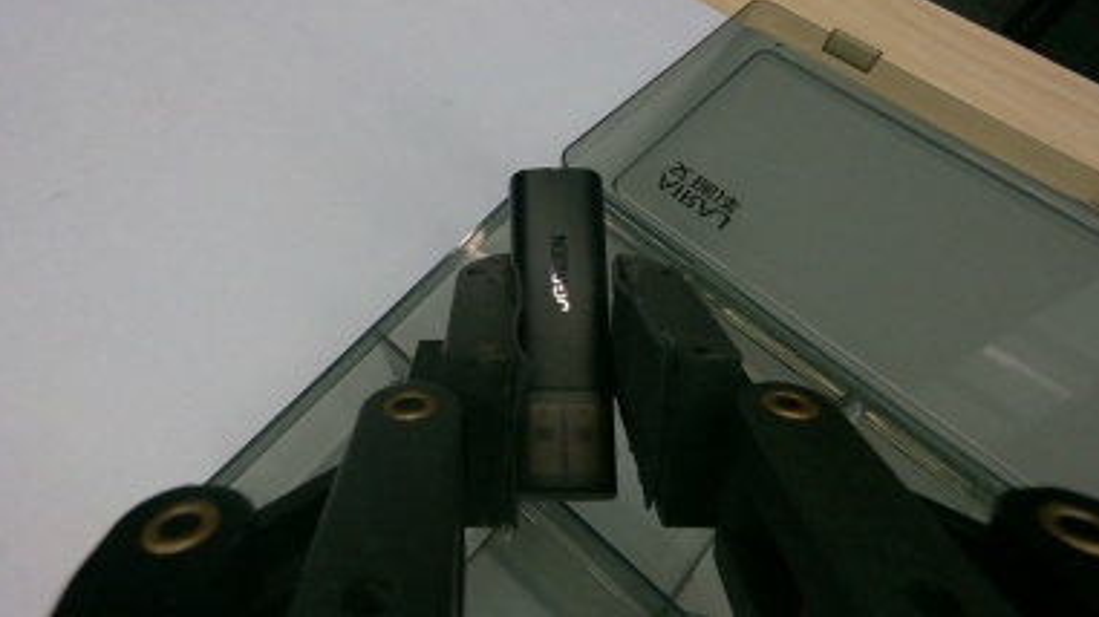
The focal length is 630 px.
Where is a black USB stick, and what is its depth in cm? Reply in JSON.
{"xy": [566, 465], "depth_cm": 8.1}
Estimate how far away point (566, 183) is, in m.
0.10
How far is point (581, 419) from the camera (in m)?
0.08
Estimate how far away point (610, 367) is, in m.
0.09
